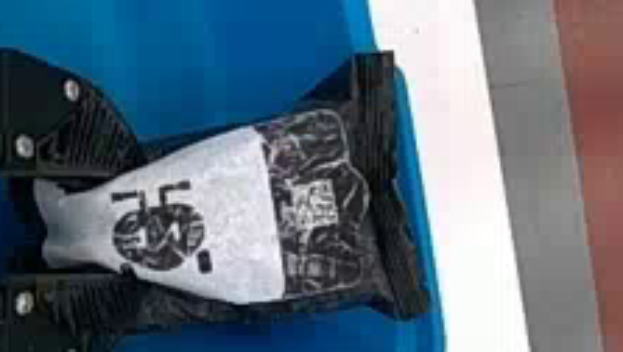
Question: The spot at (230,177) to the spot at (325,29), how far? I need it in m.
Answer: Around 0.08 metres.

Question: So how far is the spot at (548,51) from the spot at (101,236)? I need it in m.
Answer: Around 2.12 metres.

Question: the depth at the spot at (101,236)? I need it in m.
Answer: Around 0.16 metres.

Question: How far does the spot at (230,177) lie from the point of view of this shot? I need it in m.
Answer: Around 0.16 metres.

